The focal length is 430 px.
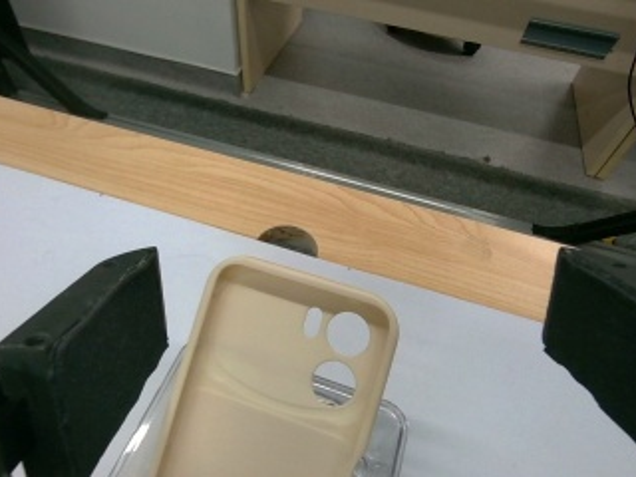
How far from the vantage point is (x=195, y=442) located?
178 millimetres

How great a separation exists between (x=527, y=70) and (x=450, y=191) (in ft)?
2.80

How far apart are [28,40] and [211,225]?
178.3 centimetres

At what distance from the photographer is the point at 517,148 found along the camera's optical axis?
143.4 cm

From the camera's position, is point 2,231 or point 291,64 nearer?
point 2,231

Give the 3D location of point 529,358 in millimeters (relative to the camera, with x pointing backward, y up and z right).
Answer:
(-271, -76, 133)

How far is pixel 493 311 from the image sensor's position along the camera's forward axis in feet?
0.95

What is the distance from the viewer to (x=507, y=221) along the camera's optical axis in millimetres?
1222

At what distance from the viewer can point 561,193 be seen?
4.309 ft

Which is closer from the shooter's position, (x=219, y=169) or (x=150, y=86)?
(x=219, y=169)

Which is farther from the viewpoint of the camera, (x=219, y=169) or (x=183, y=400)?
(x=219, y=169)

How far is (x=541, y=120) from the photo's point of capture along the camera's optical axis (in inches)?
60.58

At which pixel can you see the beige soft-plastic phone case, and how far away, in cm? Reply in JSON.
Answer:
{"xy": [277, 396], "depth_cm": 17.9}

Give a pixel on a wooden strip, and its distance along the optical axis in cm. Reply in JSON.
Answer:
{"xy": [191, 187], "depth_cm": 37.5}

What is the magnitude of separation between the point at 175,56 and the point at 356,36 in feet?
2.58

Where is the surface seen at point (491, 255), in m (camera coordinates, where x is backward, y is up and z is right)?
(-0.348, -0.014, 0.140)

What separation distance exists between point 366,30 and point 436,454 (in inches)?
76.42

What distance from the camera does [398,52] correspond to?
1772 mm

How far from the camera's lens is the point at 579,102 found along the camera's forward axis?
1.57m
